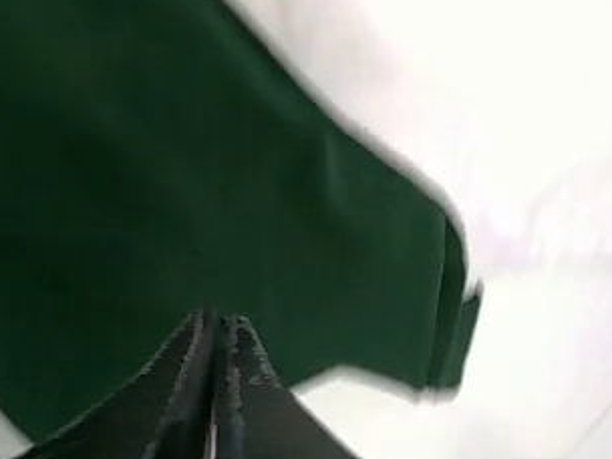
Is the spot at pixel (323, 391) less than 0.6 meters from the camera?
a: No b: Yes

b

Give me the range from the camera to the spot at pixel (568, 151).
a: 0.363 meters b: 0.258 meters c: 0.183 meters

a

Q: distance between the spot at pixel (588, 19) and the spot at pixel (139, 393)?
a: 0.629 meters b: 0.144 meters c: 0.069 meters d: 0.301 meters

d

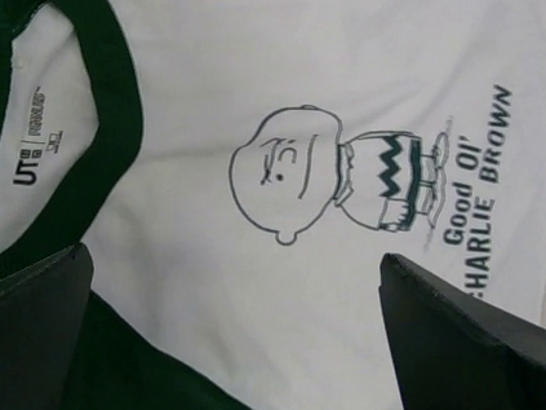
Is the spot at pixel (509, 269) less than 0.26 meters from the camera?
a: Yes b: No

b

Give me the range from the camera to the spot at pixel (360, 364).
a: 0.408 meters b: 1.875 meters c: 0.678 meters d: 1.127 meters

a

Q: distance between the spot at pixel (27, 383) and the spot at pixel (53, 123)?
a: 0.112 meters b: 0.431 meters c: 0.175 meters d: 0.275 meters

c

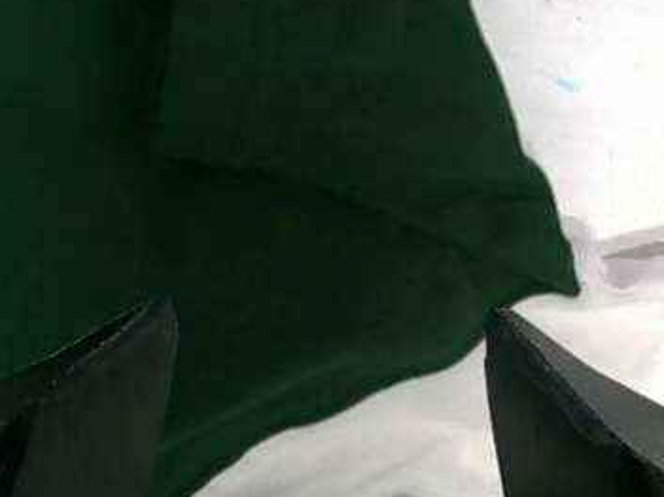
Is the spot at pixel (288, 428) less than 0.1 meters from the camera?
a: Yes b: No

b

Give me the range from the camera to the spot at pixel (625, 186).
a: 0.274 meters b: 0.155 meters

a

Q: distance between the spot at pixel (125, 418) and the spot at pixel (328, 220)?
a: 0.113 meters b: 0.227 meters

a

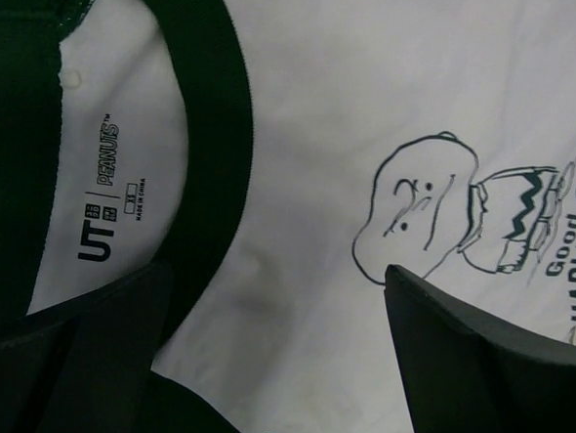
Is the spot at pixel (71, 40) less than 0.27 meters from the camera?
a: No b: Yes

b

Give me the range from the camera to the spot at pixel (294, 351).
a: 0.198 meters b: 0.397 meters

a

Q: distance between the spot at pixel (432, 35) and the spot at pixel (116, 140)?
a: 0.153 meters b: 0.077 meters c: 0.604 meters d: 0.304 meters

a

